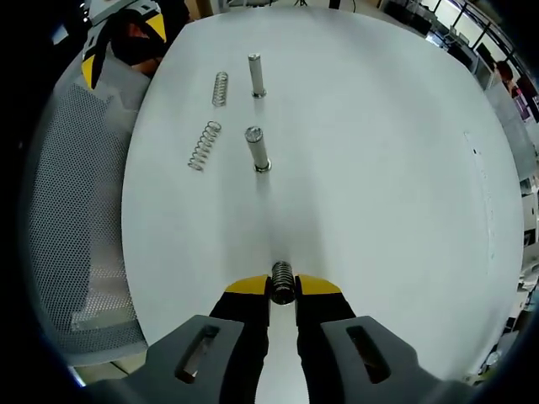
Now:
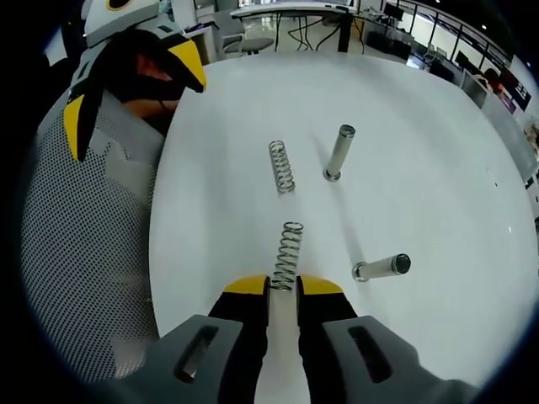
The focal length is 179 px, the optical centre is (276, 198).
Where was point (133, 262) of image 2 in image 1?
[115, 167]
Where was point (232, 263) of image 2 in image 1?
[173, 153]
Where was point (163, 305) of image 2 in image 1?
[127, 191]
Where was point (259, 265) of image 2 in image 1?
[188, 153]
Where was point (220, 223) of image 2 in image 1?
[172, 129]
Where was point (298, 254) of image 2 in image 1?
[215, 145]
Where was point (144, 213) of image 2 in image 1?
[128, 133]
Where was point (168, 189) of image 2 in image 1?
[146, 114]
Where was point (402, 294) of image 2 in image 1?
[305, 195]
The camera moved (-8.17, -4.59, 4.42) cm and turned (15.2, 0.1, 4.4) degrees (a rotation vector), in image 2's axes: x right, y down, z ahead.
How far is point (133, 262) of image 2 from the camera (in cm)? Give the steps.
In image 1: (115, 167)
Lens distortion: too large to triangulate
Estimated depth ~ 13.2 cm
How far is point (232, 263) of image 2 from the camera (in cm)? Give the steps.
In image 1: (173, 153)
Lens distortion: too large to triangulate
Estimated depth ~ 13.1 cm
